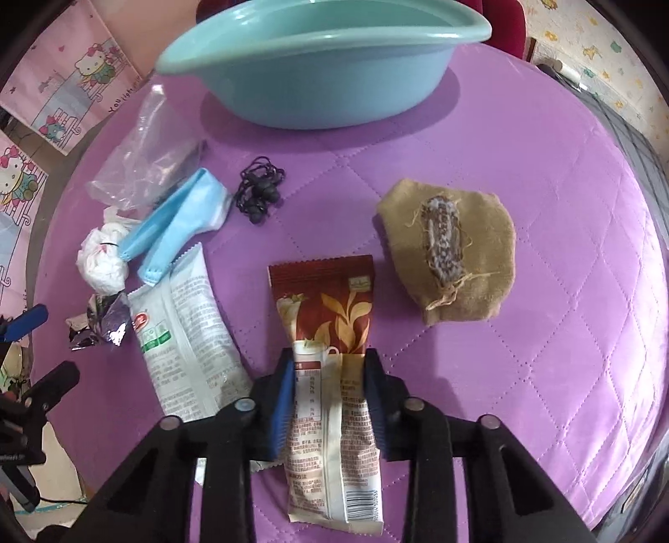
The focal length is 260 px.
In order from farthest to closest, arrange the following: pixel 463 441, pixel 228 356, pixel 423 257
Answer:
1. pixel 228 356
2. pixel 423 257
3. pixel 463 441

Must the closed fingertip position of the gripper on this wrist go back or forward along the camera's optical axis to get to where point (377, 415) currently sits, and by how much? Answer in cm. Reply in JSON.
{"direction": "back", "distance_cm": 4.6}

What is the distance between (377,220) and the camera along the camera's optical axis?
0.146 m

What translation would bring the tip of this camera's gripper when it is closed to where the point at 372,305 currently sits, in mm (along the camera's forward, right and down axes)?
(5, 21, -28)

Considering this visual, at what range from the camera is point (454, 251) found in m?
0.100

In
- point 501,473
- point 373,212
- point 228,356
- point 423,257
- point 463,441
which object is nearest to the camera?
point 501,473

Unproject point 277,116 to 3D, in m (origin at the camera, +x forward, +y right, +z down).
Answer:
(0.147, -0.037, -0.121)

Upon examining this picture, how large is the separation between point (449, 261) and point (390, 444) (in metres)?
0.075

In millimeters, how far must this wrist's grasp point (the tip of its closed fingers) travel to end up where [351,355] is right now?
16

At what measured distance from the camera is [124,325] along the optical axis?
0.462 ft

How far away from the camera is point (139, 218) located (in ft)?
0.568

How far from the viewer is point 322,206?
154 millimetres

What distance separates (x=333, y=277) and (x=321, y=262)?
0.012 metres

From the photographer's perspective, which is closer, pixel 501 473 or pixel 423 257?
pixel 501 473

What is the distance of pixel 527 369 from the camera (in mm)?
109

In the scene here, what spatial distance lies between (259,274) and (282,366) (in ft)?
0.207

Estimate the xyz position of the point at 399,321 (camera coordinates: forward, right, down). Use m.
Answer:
(0.130, 0.036, 0.017)

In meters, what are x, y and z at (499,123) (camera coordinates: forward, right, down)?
(0.154, 0.151, -0.148)

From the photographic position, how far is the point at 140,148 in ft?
0.306

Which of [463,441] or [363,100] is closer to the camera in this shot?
[463,441]

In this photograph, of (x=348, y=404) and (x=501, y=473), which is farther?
(x=348, y=404)

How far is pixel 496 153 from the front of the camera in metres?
0.146

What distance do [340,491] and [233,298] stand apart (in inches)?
4.90

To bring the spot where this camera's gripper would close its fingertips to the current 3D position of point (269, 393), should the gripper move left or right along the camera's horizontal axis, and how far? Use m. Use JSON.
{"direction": "left", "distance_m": 0.024}

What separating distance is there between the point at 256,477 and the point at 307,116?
0.761ft

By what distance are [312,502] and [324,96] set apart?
22.4cm

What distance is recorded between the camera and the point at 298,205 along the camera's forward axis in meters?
0.156
